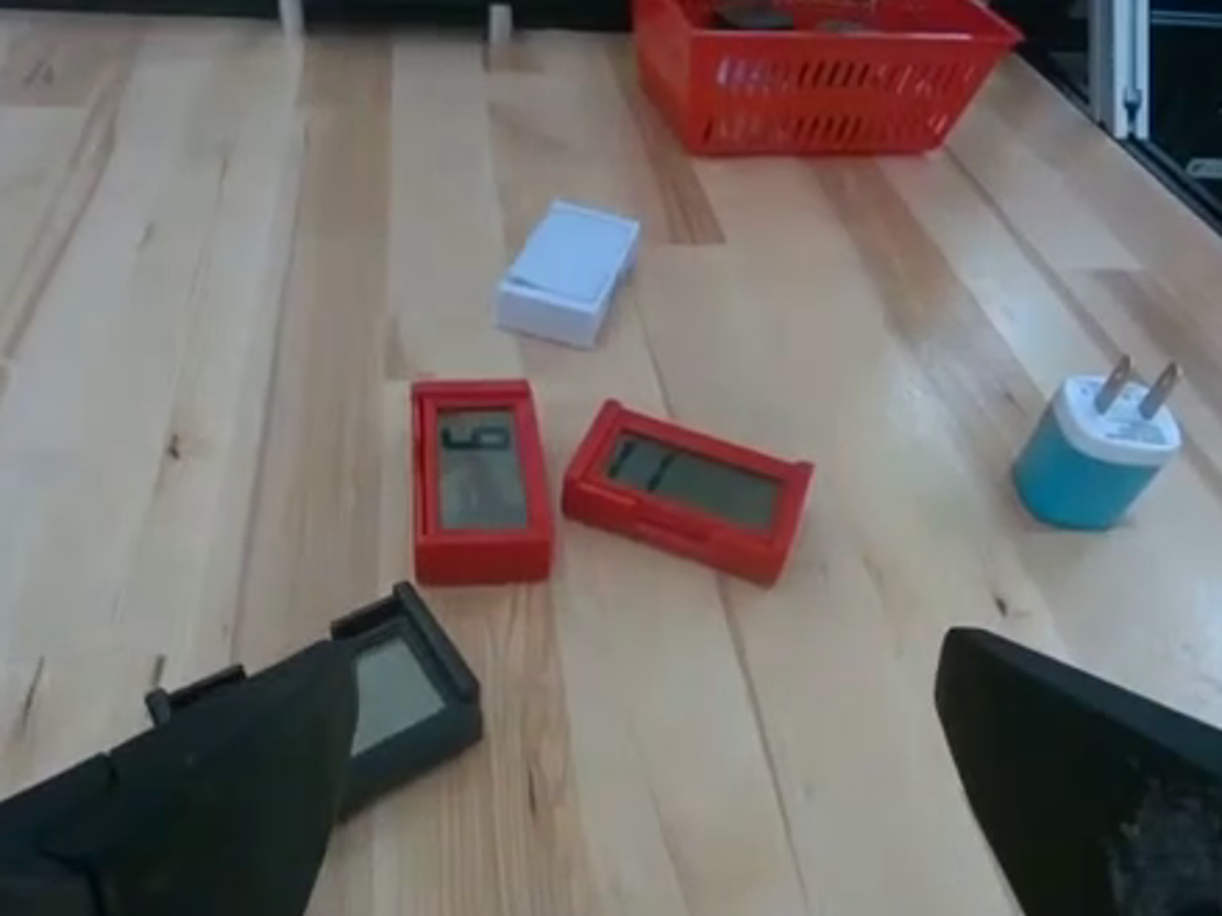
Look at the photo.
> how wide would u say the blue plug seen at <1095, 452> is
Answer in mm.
around 33 mm
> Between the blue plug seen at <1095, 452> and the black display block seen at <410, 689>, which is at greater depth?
the blue plug
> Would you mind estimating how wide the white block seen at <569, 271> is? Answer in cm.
around 3.5 cm
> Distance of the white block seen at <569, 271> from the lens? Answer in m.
around 0.305 m
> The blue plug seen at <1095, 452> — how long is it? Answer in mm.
around 46 mm
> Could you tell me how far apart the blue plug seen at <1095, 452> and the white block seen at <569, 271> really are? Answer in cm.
around 16.9 cm
